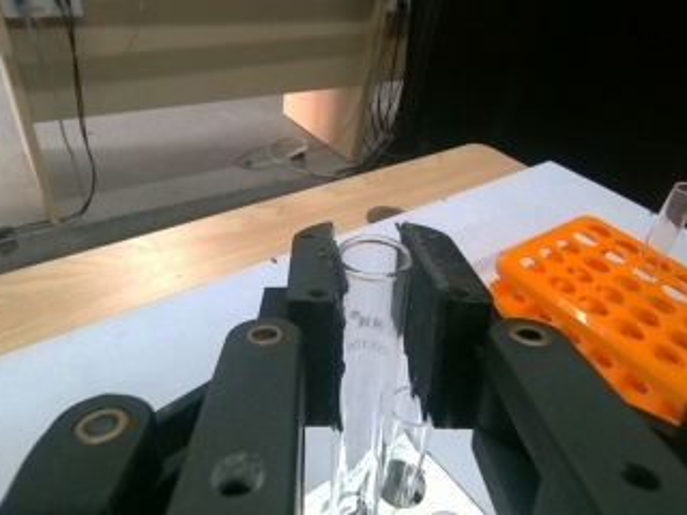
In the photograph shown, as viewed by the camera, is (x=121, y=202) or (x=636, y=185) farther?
(x=121, y=202)

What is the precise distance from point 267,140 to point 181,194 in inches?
22.36

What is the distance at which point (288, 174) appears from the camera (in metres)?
1.829

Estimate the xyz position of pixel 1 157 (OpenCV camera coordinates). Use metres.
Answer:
(-1.308, -0.382, 1.702)

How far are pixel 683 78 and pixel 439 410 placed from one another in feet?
3.827

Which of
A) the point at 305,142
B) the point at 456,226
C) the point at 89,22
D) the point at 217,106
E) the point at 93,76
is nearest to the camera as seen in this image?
the point at 456,226

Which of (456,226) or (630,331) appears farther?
(456,226)

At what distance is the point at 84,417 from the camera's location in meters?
0.058

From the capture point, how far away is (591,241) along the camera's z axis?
365mm

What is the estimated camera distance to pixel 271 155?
194.3 cm

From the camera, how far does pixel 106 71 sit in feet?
4.151

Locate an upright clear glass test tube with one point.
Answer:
[366, 331]

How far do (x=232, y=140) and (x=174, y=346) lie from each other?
72.90 inches

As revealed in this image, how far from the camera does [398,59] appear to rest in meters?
1.707

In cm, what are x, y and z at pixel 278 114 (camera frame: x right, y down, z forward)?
(-32.6, -70.7, 229.4)

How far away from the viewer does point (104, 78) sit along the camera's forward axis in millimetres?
1272

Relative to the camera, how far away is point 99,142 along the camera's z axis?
6.067 ft

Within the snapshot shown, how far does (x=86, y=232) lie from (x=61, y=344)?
1.289 meters
